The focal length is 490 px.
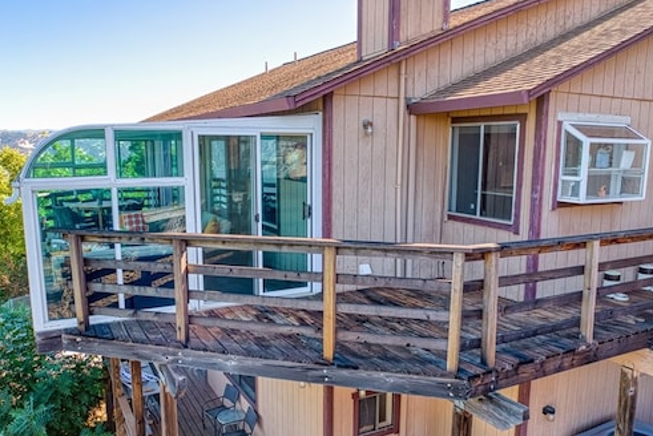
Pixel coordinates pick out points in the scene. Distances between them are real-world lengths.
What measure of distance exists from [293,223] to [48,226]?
2.40 metres

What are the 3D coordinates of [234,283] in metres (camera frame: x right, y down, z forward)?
(-1.02, 0.74, 5.39)

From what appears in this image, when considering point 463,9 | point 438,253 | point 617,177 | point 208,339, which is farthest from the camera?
point 463,9

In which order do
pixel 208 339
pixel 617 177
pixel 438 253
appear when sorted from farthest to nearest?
pixel 617 177 > pixel 208 339 > pixel 438 253

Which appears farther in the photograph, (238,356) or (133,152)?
(133,152)

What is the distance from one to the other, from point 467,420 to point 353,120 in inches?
128

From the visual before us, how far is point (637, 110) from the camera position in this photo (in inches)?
224

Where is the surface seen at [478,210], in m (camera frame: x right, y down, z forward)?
(1.80, -0.08, 5.74)

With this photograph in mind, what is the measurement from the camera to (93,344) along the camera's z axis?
13.8 ft

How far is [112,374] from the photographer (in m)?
5.75

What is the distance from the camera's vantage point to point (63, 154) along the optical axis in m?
4.47

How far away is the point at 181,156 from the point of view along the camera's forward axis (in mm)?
4909

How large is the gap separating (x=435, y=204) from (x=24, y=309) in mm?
6509

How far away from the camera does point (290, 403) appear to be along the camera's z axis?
5951 millimetres

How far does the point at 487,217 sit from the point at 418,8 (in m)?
2.78

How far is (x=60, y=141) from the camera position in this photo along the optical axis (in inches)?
172

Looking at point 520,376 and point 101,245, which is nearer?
point 520,376

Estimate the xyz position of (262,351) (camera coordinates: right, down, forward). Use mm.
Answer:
(-530, 1113, 3999)

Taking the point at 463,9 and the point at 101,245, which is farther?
the point at 463,9

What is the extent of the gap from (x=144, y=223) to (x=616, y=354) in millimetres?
4547

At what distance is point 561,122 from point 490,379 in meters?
2.94

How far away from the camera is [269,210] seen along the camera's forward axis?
17.7ft

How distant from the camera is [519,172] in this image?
515 cm
